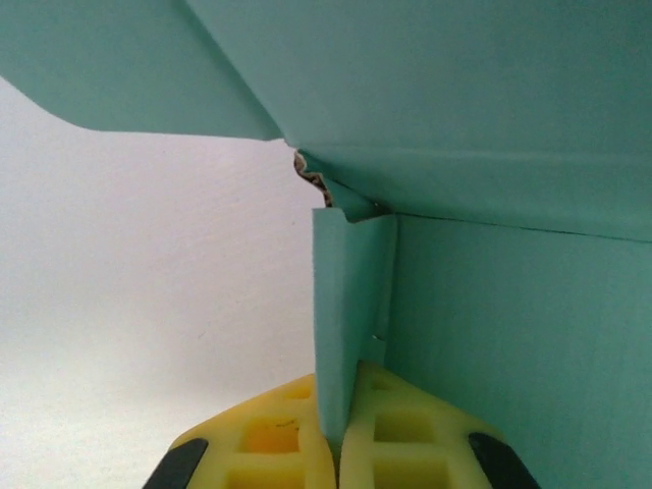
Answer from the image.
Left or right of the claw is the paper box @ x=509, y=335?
right
